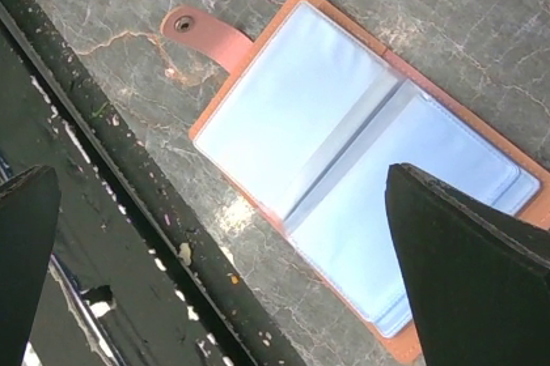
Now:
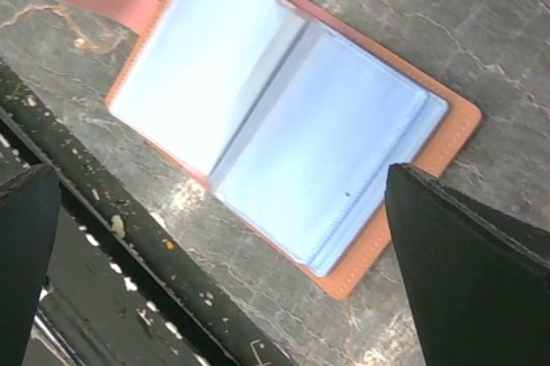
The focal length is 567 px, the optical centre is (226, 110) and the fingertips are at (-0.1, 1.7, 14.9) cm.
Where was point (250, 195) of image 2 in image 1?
[323, 246]
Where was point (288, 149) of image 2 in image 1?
[367, 209]
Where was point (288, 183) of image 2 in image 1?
[364, 242]
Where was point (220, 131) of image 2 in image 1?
[299, 178]
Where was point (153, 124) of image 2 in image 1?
[234, 162]
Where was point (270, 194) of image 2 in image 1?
[344, 249]
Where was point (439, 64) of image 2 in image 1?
[533, 141]
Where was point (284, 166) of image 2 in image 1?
[361, 225]
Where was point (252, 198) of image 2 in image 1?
[324, 248]
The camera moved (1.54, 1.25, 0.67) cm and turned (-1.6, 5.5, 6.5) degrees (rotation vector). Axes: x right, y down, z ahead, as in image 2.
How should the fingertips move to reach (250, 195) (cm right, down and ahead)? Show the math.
Same point in image 1: (323, 246)
Lens distortion: small
Without the rotation = (323, 246) rotated by (1.6, -5.5, -6.5) degrees = (281, 219)
Parallax in x = 281 - 250 = 31 px
Pixels from centre = 281 - 226 = 55 px
Depth = (focal length * move right - pixels from centre * move ahead) / parallax = (567 * 1.54 - 55 * 0.67) / 31 = (873.18 - 36.85) / 31 = 836.33 / 31 = 27.0 cm
Right of the camera = (x - centre x) * depth / focal length = (250 - 226) * 27.0 / 567 = 1.1 cm
Down from the camera = (y - centre y) * depth / focal length = (195 - 110) * 27.0 / 567 = 4.0 cm
Offset = (right, down, depth) - fingertips = (1.1, 4.0, 27.0) - (-0.1, 1.7, 14.9) = (1.2, 2.3, 12.1) cm
Between the fingers? no
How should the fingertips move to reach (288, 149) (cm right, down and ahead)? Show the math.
Same point in image 1: (367, 209)
Lens distortion: small
Without the rotation = (367, 209) rotated by (1.6, -5.5, -6.5) degrees = (319, 178)
Parallax in x = 319 - 288 = 31 px
Pixels from centre = 319 - 226 = 93 px
Depth = (focal length * move right - pixels from centre * move ahead) / parallax = (567 * 1.54 - 93 * 0.67) / 31 = (873.18 - 62.31) / 31 = 810.87 / 31 = 26.2 cm
Right of the camera = (x - centre x) * depth / focal length = (288 - 226) * 26.2 / 567 = 2.9 cm
Down from the camera = (y - centre y) * depth / focal length = (149 - 110) * 26.2 / 567 = 1.8 cm
Offset = (right, down, depth) - fingertips = (2.9, 1.8, 26.2) - (-0.1, 1.7, 14.9) = (3.0, 0.1, 11.3) cm
Between the fingers? no
